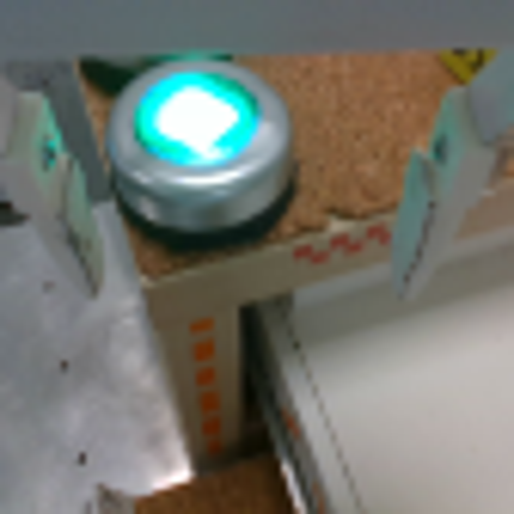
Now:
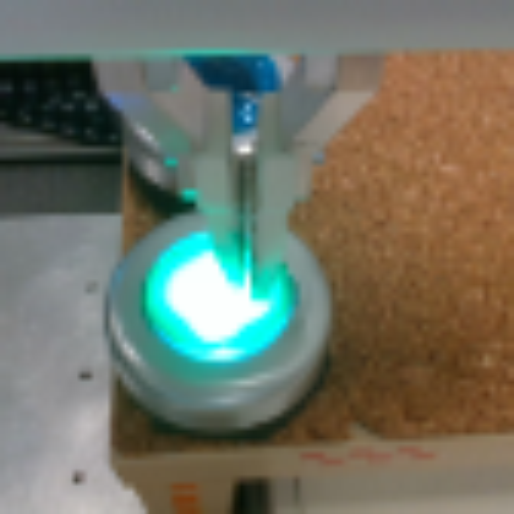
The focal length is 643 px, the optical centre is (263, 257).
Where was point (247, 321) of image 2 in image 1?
[228, 129]
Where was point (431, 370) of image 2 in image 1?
[377, 163]
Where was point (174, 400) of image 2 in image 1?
[186, 202]
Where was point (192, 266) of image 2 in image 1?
[171, 101]
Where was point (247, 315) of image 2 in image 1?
[227, 125]
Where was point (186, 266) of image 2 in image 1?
[166, 102]
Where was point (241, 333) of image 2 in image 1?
[226, 138]
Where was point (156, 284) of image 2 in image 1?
[145, 119]
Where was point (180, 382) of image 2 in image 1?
[187, 184]
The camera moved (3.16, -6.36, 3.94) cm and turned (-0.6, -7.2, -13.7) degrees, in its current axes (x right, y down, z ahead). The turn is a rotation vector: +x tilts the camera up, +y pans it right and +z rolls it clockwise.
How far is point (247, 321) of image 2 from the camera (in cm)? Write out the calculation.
In image 1: (228, 129)
Lens distortion: small
With the camera's turn undone = (228, 129) rotated by (0.6, 7.2, 13.7) degrees = (341, 126)
Disparity in y = 126 − 321 = -195 px
Pixels from centre = 126 − 257 = -131 px
Depth = (focal length × move down − pixels from centre × move ahead) ÷ disparity = (643 × (-6.36) − (-131) × 3.94) ÷ (-195) = (-4089.48 − (-516.14)) ÷ (-195) = -3573.34 ÷ (-195) = 18.3 cm
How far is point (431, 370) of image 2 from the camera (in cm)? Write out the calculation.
In image 1: (377, 163)
Lens distortion: small
With the camera's turn undone = (377, 163) rotated by (0.6, 7.2, 13.7) degrees = (483, 194)
Disparity in y = 194 − 370 = -176 px
Pixels from centre = 194 − 257 = -63 px
Depth = (focal length × move down − pixels from centre × move ahead) ÷ disparity = (643 × (-6.36) − (-63) × 3.94) ÷ (-176) = (-4089.48 − (-248.22)) ÷ (-176) = -3841.26 ÷ (-176) = 21.8 cm
